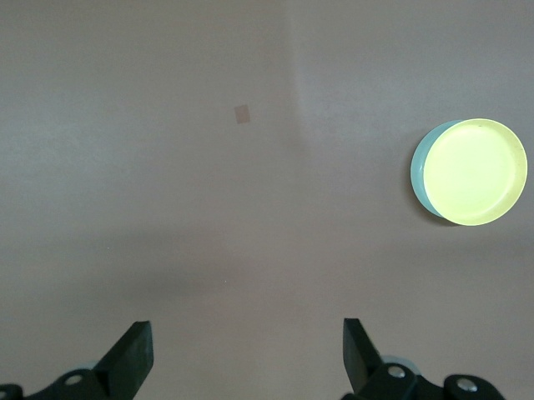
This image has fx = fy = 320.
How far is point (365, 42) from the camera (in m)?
0.55
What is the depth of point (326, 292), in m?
0.61
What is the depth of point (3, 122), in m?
0.56
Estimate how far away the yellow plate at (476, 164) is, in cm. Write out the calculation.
Real span ≈ 18.5 cm
Opposite edges: (447, 129), (503, 214)
Span in pixels = √((503 - 447)² + (214 - 129)²) = 102 px
Depth = focal length × real span / span in pixels = 320 × 18.5 / 102 = 58.0 cm
